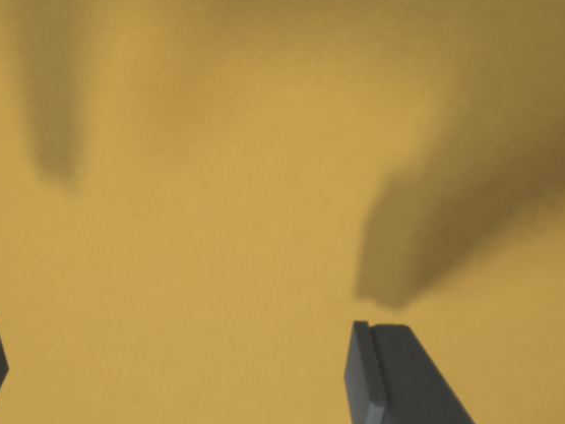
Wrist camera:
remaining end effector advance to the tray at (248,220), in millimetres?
21 millimetres
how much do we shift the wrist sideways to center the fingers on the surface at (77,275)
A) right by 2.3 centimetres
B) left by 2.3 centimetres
B)
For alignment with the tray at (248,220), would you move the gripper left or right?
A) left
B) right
B)
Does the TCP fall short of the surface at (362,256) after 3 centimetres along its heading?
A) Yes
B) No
B)
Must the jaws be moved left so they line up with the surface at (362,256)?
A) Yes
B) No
B)
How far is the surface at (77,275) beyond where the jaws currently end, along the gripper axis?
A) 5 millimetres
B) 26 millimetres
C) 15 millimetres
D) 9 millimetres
B)
